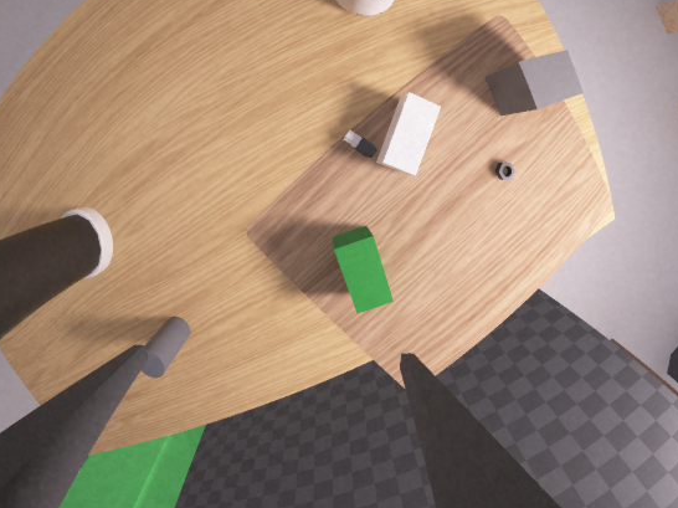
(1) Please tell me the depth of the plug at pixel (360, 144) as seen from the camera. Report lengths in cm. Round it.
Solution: 31 cm
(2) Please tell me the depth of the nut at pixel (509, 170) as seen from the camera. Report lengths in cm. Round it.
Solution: 33 cm
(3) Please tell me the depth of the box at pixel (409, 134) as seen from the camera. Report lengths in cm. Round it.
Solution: 28 cm
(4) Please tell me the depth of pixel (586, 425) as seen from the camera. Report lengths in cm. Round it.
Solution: 37 cm
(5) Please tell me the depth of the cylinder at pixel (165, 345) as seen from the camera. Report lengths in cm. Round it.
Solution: 31 cm
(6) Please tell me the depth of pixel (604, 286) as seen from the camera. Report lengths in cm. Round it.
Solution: 114 cm
